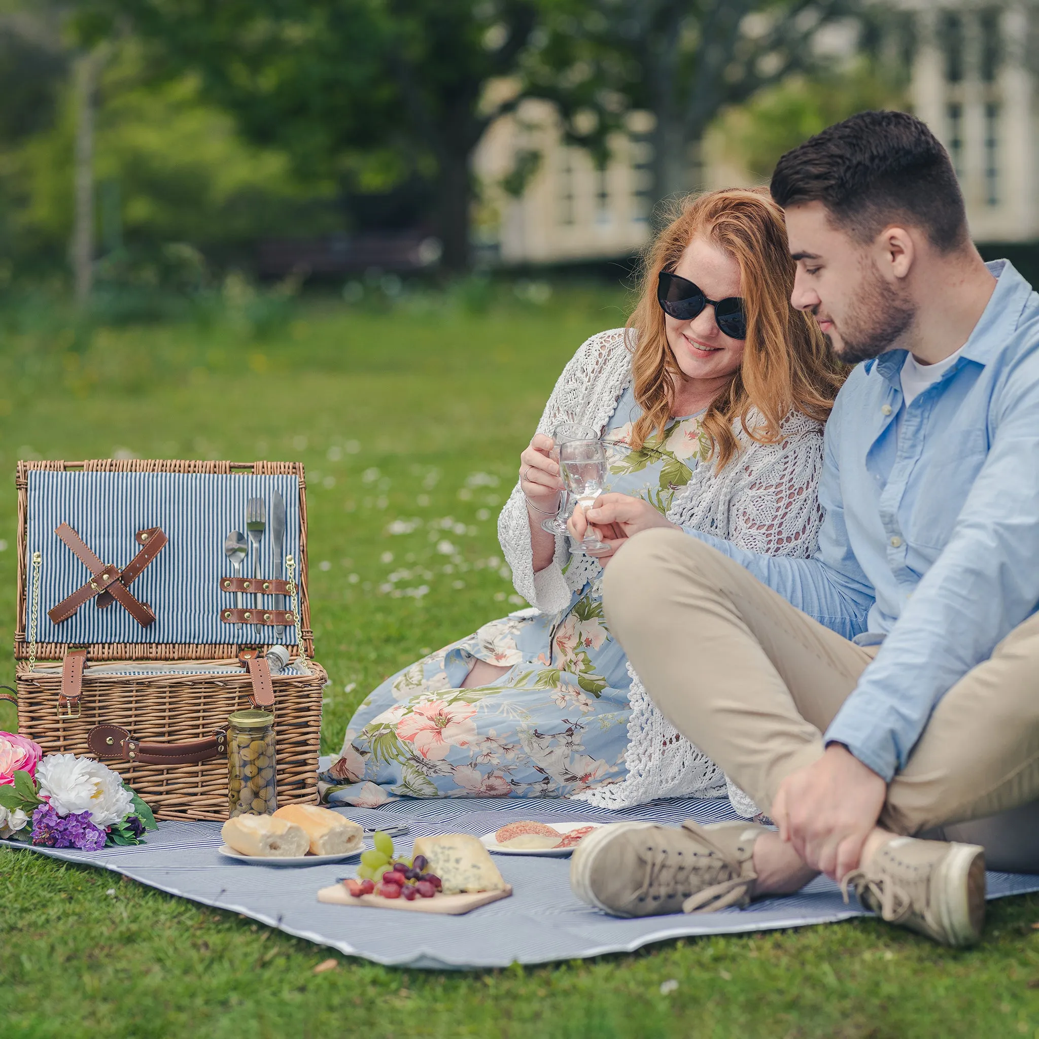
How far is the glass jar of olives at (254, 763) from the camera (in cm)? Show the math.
Edges: (250, 709), (253, 814)
Actual span ≈ 24.9 cm
Span in the image = √((253 − 250)² + (814 − 709)²) = 105 px
Focal length ≈ 1570 px
Distance = focal length × actual span ÷ span in the image = 1570 × 24.9 ÷ 105 = 372.3 cm
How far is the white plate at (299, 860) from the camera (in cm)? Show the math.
Edges: (219, 853), (361, 853)
Actual span ≈ 31.0 cm
Span in the image = 361 − 219 = 142 px
Distance = focal length × actual span ÷ span in the image = 1570 × 31.0 ÷ 142 = 342.7 cm
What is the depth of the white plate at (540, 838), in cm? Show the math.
Edges: (480, 838), (601, 825)
Actual span ≈ 27.3 cm
Span in the image = √((601 − 480)² + (838 − 825)²) = 122 px
Distance = focal length × actual span ÷ span in the image = 1570 × 27.3 ÷ 122 = 351.3 cm
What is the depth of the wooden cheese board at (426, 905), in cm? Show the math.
Edges: (317, 893), (510, 895)
Actual span ≈ 38.5 cm
Span in the image = √((510 − 317)² + (895 − 893)²) = 193 px
Distance = focal length × actual span ÷ span in the image = 1570 × 38.5 ÷ 193 = 313.2 cm
